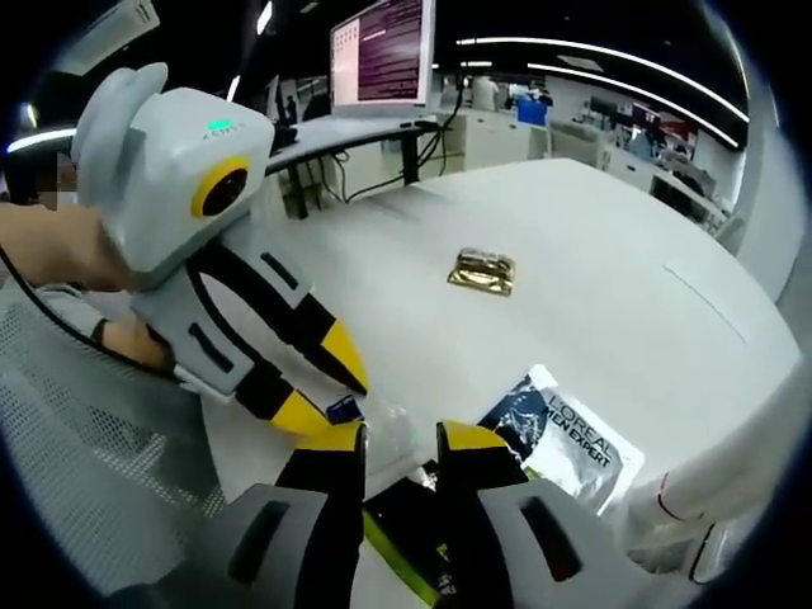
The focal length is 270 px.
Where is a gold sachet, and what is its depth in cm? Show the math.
Position in the image: (482, 270)
Endpoints: (454, 264), (515, 278)
Size in the image = sqrt((515 - 454)^2 + (278 - 264)^2) = 63 px
Actual size: about 6.5 cm
Distance from the camera = focal length * actual size / size in the image = 270 * 6.5 / 63 = 27.9 cm
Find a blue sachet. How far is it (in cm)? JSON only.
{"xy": [343, 409], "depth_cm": 16.8}
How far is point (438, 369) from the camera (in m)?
0.189
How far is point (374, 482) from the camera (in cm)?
13.2
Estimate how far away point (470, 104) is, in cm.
327.0
